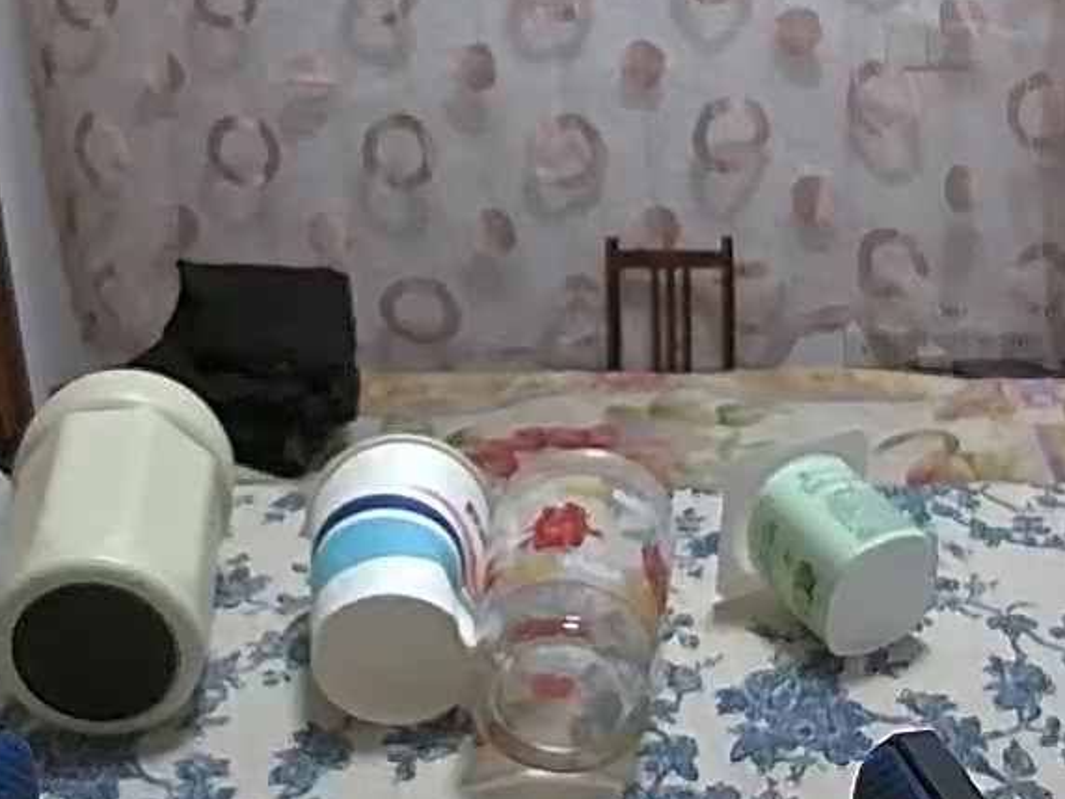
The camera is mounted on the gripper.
For a person standing where the camera is and facing the same way, which hand, left or right, is farther from the green mug?
Options: right | left
Answer: left
Would the green mug have to move leftward in the picture to reach its centre?
Options: yes | no
Answer: yes
